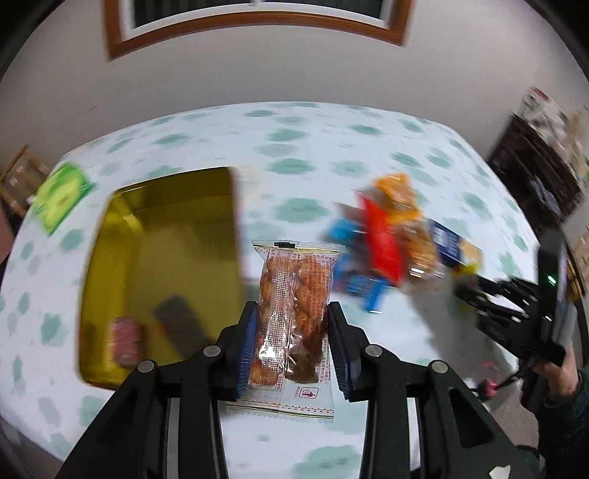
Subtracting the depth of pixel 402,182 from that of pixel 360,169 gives two inches.
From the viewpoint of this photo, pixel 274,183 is twelve inches away.
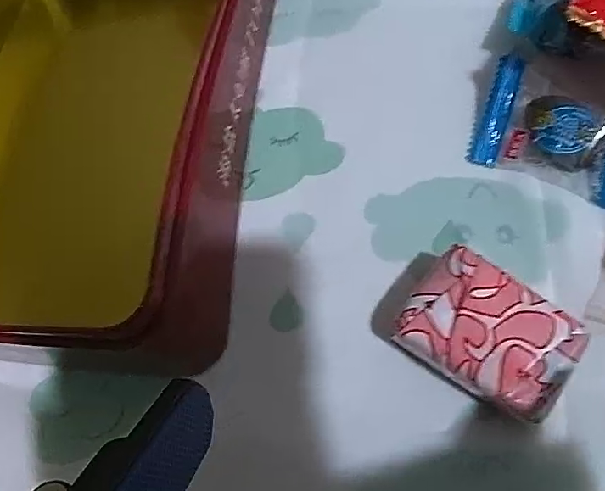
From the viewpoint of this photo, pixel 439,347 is five inches away.
